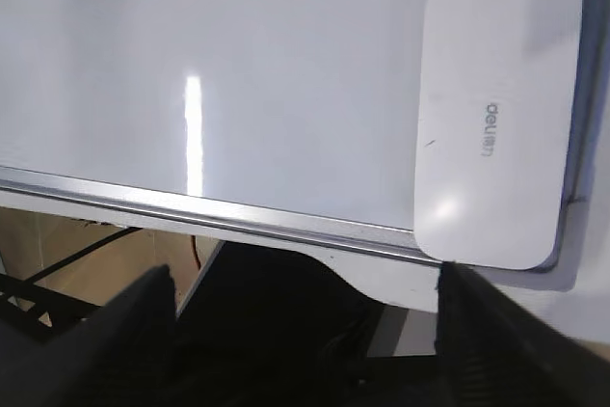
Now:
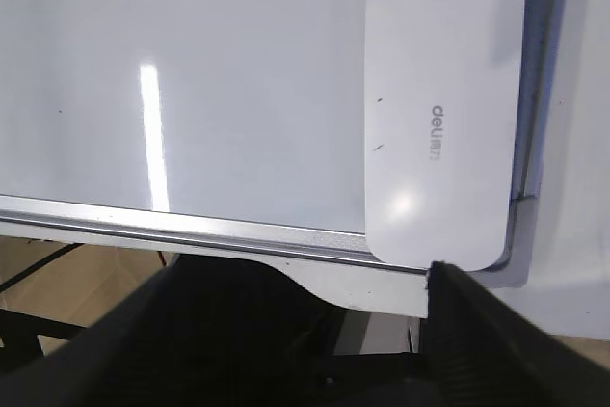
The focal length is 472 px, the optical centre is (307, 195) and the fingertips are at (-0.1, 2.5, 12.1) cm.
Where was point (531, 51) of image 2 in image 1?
[587, 56]
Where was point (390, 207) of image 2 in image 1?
[438, 205]
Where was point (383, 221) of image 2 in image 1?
[431, 218]
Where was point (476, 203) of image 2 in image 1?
[526, 202]
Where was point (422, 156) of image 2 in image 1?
[474, 153]
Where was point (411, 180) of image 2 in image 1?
[461, 178]
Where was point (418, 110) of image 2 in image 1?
[472, 107]
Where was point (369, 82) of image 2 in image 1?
[425, 78]
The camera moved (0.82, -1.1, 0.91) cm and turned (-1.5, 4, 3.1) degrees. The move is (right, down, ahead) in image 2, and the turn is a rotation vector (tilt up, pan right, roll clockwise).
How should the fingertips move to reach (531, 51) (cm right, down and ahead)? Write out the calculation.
Same point in image 1: (587, 56)
Lens distortion: small
With the camera's turn undone = (587, 56) rotated by (1.5, -4, -3.1) degrees = (538, 34)
Disparity in y = 34 - 51 = -17 px
Pixels from centre = 34 - 195 = -161 px
Depth = (focal length × move down - pixels from centre × move ahead) / disparity = (472 × (-1.1) - (-161) × 0.91) / (-17) = (-519.2 - (-146.51)) / (-17) = -372.69 / (-17) = 21.9 cm
Right of the camera = (x - centre x) × depth / focal length = (531 - 307) × 21.9 / 472 = 10.4 cm
Down from the camera = (y - centre y) × depth / focal length = (51 - 195) × 21.9 / 472 = -6.7 cm
From the fingertips = (right, down, depth) - fingertips = (10.4, -6.7, 21.9) - (-0.1, 2.5, 12.1) = (10.5, -9.2, 9.8) cm
Would the fingertips close on that exact spot? no
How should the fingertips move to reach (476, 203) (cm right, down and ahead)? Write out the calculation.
Same point in image 1: (526, 202)
Lens distortion: small
With the camera's turn undone = (526, 202) rotated by (1.5, -4, -3.1) degrees = (487, 179)
Disparity in y = 179 - 203 = -24 px
Pixels from centre = 179 - 195 = -16 px
Depth = (focal length × move down - pixels from centre × move ahead) / disparity = (472 × (-1.1) - (-16) × 0.91) / (-24) = (-519.2 - (-14.56)) / (-24) = -504.64 / (-24) = 21.0 cm
Right of the camera = (x - centre x) × depth / focal length = (476 - 307) × 21.0 / 472 = 7.5 cm
Down from the camera = (y - centre y) × depth / focal length = (203 - 195) × 21.0 / 472 = 0.4 cm
From the fingertips = (right, down, depth) - fingertips = (7.5, 0.4, 21.0) - (-0.1, 2.5, 12.1) = (7.6, -2.1, 8.9) cm
Would the fingertips close on that exact spot? no
